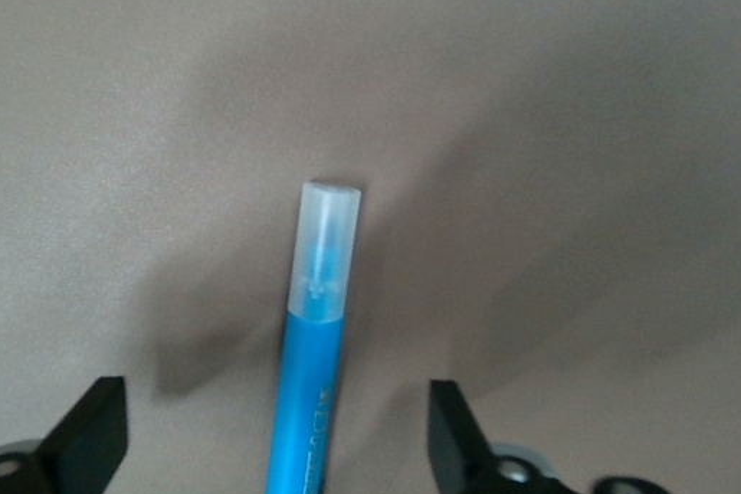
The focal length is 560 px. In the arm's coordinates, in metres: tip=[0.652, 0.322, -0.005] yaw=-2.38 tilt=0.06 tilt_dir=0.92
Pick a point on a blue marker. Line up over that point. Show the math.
Blue marker: at (314, 366)
Where the gripper would land: (283, 396)
Offset right in the picture ≈ 0.009 m
Offset up in the picture ≈ 0.012 m
Picture right, in the arm's axes = (cos(yaw), sin(yaw)) = (cos(-2.38), sin(-2.38)) = (-0.724, -0.690)
Picture up, in the arm's axes = (-sin(yaw), cos(yaw)) = (0.690, -0.724)
Move = offset right * picture right + offset up * picture up = 0.009 * (-0.724, -0.690) + 0.012 * (0.690, -0.724) = (0.002, -0.015) m
Target = tip + move = (0.652, 0.322) + (0.002, -0.015) = (0.654, 0.307) m
Length of the move = sqrt(0.002^2 + (-0.015)^2) = 0.015 m
Lined up before the move (within 0.02 m)? 0.015 < 0.02, so yes
